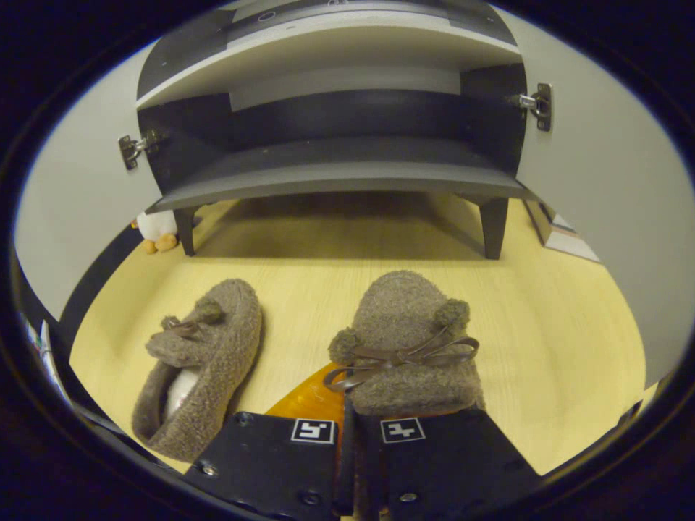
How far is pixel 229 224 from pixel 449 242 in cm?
37.9

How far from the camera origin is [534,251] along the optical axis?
277mm

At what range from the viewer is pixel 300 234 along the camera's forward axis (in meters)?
0.345

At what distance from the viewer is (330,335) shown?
214mm

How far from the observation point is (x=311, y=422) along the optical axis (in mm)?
66

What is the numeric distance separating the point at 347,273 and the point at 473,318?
0.158 metres

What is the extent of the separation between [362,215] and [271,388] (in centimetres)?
30.6

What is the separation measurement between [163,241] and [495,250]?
0.554 meters

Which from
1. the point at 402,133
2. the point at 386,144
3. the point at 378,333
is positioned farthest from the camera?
the point at 402,133

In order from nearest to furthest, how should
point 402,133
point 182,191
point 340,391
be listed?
point 340,391, point 182,191, point 402,133

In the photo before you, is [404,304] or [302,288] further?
[302,288]

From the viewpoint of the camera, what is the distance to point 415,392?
8.8 centimetres

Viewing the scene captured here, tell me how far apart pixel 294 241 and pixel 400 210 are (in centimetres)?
18.4

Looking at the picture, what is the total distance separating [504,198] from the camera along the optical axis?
0.213 meters

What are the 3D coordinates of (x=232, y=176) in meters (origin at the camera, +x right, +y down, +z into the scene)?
(-0.147, -0.122, 0.250)

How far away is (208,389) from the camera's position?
0.392ft

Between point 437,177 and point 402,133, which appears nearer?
point 437,177

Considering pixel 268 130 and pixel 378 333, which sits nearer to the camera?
pixel 378 333

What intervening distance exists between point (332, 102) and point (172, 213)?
387 mm

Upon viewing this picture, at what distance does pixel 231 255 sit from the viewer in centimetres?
32.1

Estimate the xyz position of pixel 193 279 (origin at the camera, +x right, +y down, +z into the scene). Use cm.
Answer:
(-22.9, 3.0, 28.6)

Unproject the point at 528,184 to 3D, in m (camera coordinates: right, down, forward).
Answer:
(0.169, -0.083, 0.156)

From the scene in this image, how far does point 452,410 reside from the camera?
0.077 meters
